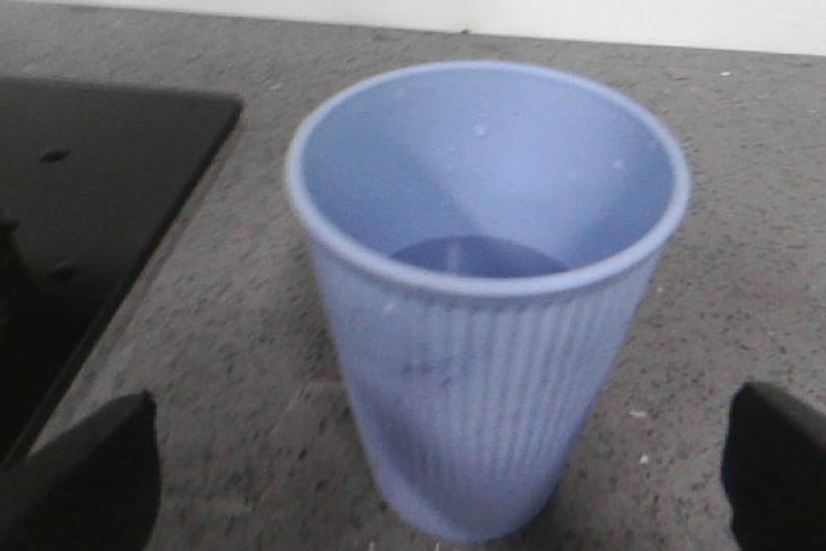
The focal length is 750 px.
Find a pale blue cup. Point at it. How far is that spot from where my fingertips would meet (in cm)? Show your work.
Where the fingertips would meet: at (453, 443), depth ≈ 11.7 cm
Pale blue cup: at (485, 294), depth ≈ 12.5 cm
Ahead = object depth - fingertip depth = 12.5 - 11.7 = 0.8 cm
Right of the fingertips ≈ 0.5 cm
Down from the fingertips ≈ -2.3 cm
Straight-line distance = √(ahead² + right² + down²) = √(0.8² + 0.5² + (-2.3)²) = 2.5 cm
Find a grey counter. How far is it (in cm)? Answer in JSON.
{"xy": [812, 225], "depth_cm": 32.1}
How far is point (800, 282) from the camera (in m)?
0.29
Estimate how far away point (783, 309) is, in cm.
28.1
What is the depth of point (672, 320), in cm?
27.5
